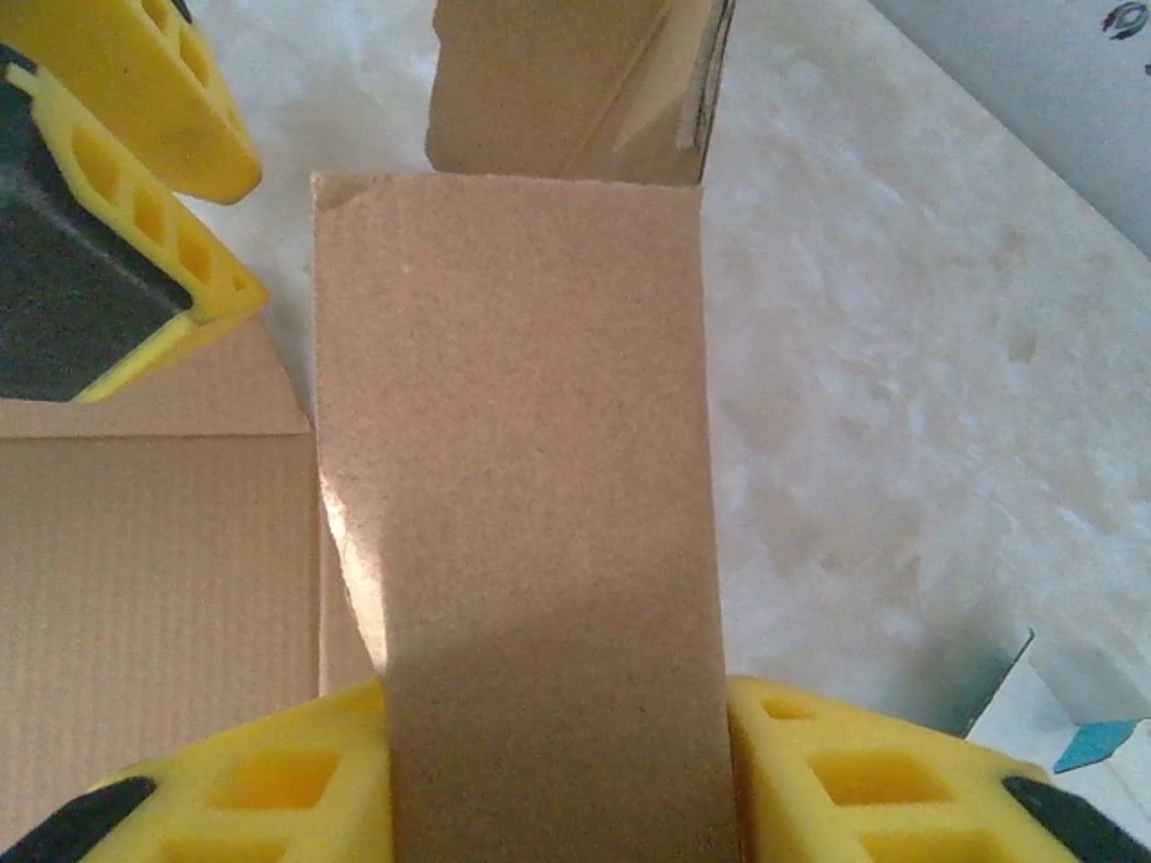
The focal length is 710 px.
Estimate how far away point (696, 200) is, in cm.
7.8
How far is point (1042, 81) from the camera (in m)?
0.307
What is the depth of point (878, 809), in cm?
6.0
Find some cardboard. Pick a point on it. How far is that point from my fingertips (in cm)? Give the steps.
Where the fingertips would meet: pixel (580, 706), depth ≈ 9.3 cm
Cardboard: pixel (513, 412), depth ≈ 7.3 cm
Forward = object depth - fingertip depth = 7.3 - 9.3 = -2.0 cm
Right of the fingertips ≈ -0.7 cm
Down from the fingertips ≈ -3.8 cm
Distance = √(forward² + right² + down²) = √((-2.0)² + (-0.7)² + (-3.8)²) = 4.4 cm
